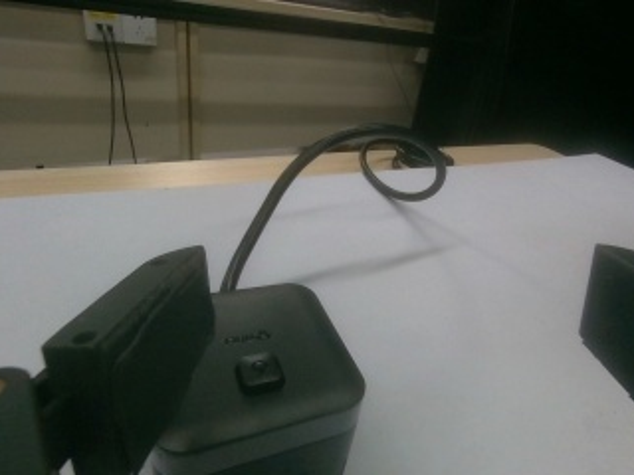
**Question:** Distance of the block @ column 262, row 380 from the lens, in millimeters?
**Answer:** Close to 121 mm.

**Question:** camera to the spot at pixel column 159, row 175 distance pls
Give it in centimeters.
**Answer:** It's 40.9 cm away.

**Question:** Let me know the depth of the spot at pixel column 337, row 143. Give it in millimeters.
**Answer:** 237 mm or so.

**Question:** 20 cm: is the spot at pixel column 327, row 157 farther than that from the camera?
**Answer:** yes

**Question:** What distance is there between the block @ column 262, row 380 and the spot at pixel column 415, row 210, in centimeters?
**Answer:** About 27.2 cm apart.

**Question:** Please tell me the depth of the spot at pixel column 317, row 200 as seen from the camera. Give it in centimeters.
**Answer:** 35.8 cm, roughly.

